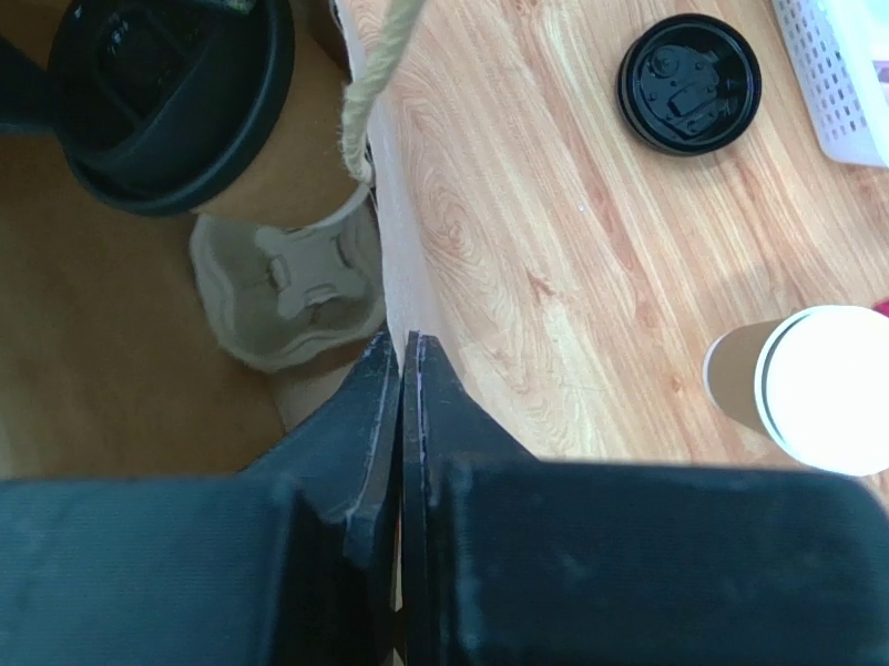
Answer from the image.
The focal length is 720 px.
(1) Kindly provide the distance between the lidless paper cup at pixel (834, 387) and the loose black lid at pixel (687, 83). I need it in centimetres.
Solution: ~21.3 cm
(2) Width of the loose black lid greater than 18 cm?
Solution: no
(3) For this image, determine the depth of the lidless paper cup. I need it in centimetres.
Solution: ~37.3 cm
